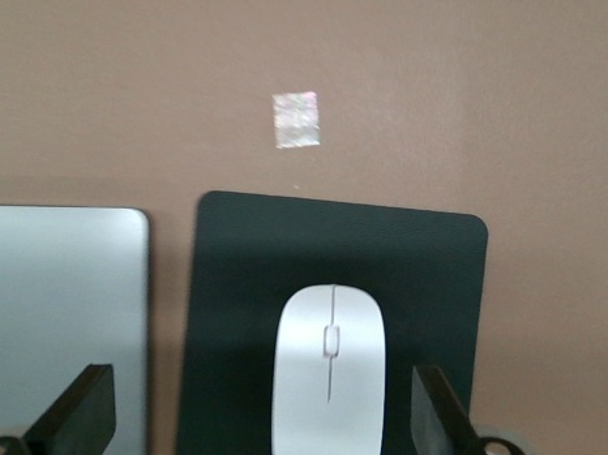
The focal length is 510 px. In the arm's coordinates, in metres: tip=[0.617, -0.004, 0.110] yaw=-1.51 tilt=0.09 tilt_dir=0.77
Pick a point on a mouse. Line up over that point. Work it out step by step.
Mouse: at (328, 377)
Spot straight below the gripper: (289, 295)
Gap right in the picture ≈ 0.020 m
Gap up in the picture ≈ -0.046 m
Picture right, in the arm's axes = (cos(yaw), sin(yaw)) = (cos(-1.51), sin(-1.51)) = (0.061, -0.998)
Picture up, in the arm's axes = (-sin(yaw), cos(yaw)) = (0.998, 0.061)
Move = gap right × picture right + gap up × picture up = 0.020 × (0.061, -0.998) + (-0.046) × (0.998, 0.061) = (-0.045, -0.023) m
Target = tip + move = (0.617, -0.004) + (-0.045, -0.023) = (0.572, -0.027) m
Length of the move = √((-0.045)² + (-0.023)²) = 0.051 m
Lined up already (within 0.02 m)? 0.051 ≥ 0.02, so no
